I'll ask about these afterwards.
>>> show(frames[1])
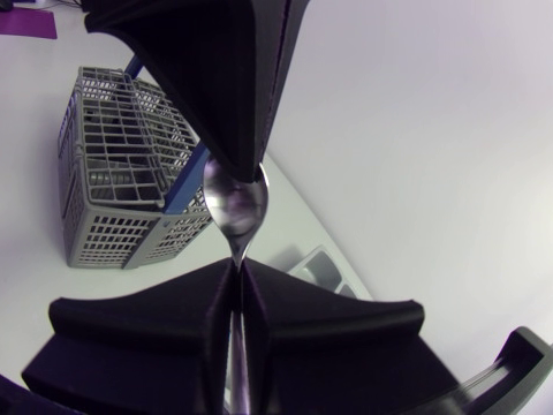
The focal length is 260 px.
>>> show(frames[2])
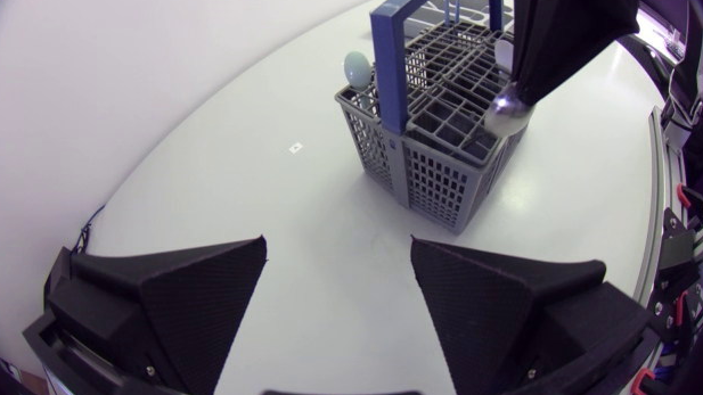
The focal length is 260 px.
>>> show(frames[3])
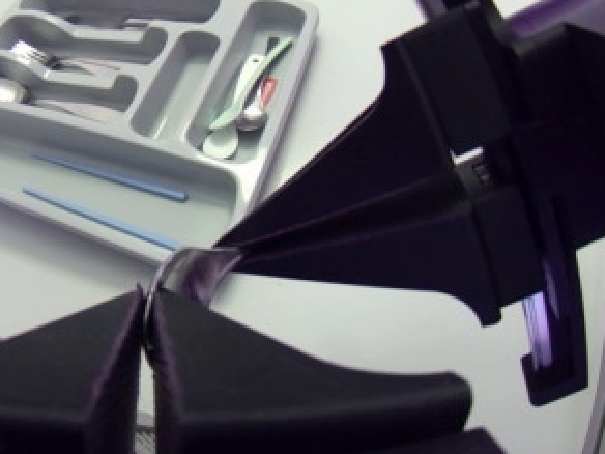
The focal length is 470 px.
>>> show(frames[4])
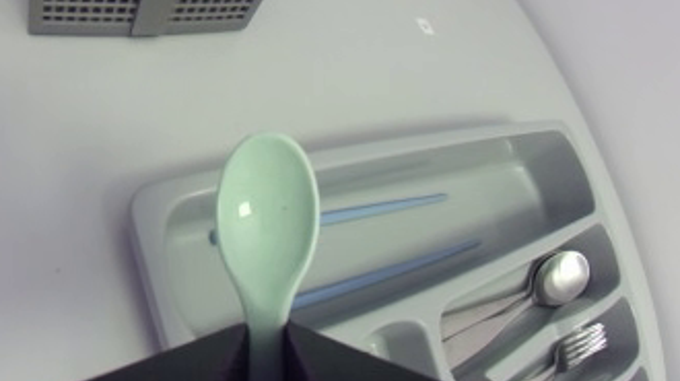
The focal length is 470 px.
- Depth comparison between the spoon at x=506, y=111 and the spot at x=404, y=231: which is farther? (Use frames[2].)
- the spot at x=404, y=231
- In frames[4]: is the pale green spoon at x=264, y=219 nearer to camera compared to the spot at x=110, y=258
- yep
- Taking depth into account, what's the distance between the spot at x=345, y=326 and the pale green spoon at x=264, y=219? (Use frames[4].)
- 11.6 centimetres
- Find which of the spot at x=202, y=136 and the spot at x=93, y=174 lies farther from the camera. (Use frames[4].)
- the spot at x=202, y=136
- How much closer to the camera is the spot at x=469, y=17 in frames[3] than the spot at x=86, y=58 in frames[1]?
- 33.0 centimetres
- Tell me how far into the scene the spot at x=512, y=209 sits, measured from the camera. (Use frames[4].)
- 37.7 centimetres
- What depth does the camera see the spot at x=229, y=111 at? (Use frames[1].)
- 7.5 centimetres
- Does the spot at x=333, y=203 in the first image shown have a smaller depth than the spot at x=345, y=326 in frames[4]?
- nope
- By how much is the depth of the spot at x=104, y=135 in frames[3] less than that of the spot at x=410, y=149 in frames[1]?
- 26.1 centimetres
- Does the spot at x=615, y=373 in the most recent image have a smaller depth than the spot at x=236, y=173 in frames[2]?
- yep
